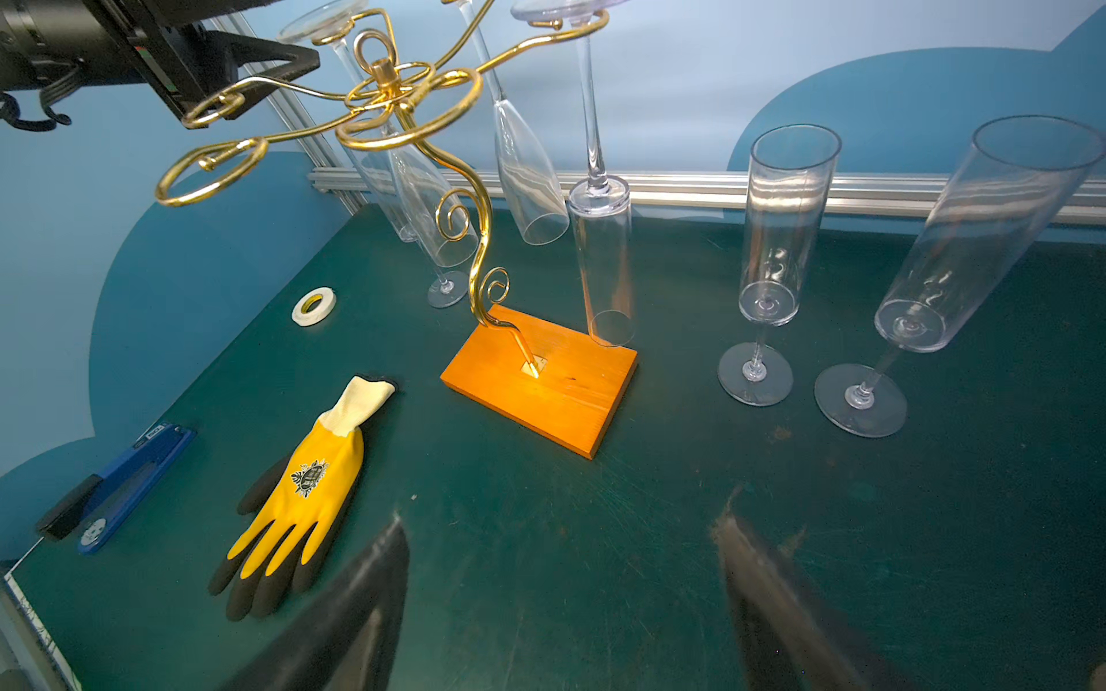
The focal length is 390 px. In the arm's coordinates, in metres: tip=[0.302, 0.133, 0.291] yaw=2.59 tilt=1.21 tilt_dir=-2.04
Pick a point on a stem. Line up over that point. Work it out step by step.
Stem: pixel (597, 171)
Spot straight below the gripper: (640, 652)
Gap right in the image ≈ 0.021 m, ignoring height (the point only appears left of the landing spot because of the viewpoint)
Gap up in the image ≈ 0.228 m
Image right, in the arm's axes = (cos(yaw), sin(yaw)) = (cos(2.59), sin(2.59)) = (-0.852, 0.524)
Image up, in the arm's axes = (-sin(yaw), cos(yaw)) = (-0.524, -0.852)
Move = gap right × image right + gap up × image up = 0.021 × (-0.852, 0.524) + 0.228 × (-0.524, -0.852) = (-0.137, -0.183) m
New position = tip + move = (0.302, 0.133) + (-0.137, -0.183) = (0.165, -0.050) m
Distance to move = √((-0.137)² + (-0.183)²) = 0.229 m
Lined up to begin with (within 0.02 m)? 0.229 ≥ 0.02, so no
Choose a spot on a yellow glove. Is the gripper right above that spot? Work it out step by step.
Yellow glove: pixel (281, 548)
Spot straight below the gripper: (640, 652)
Gap right in the image ≈ -0.346 m
Gap up in the image ≈ 0.080 m
Image right, in the arm's axes = (cos(yaw), sin(yaw)) = (cos(2.59), sin(2.59)) = (-0.852, 0.524)
Image up, in the arm's axes = (-sin(yaw), cos(yaw)) = (-0.524, -0.852)
Move = gap right × image right + gap up × image up = -0.346 × (-0.852, 0.524) + 0.080 × (-0.524, -0.852) = (0.253, -0.249) m
New position = tip + move = (0.302, 0.133) + (0.253, -0.249) = (0.555, -0.116) m
Distance to move = √(0.253² + (-0.249)²) = 0.355 m
Lined up (within 0.02 m)? 0.355 ≥ 0.02, so no
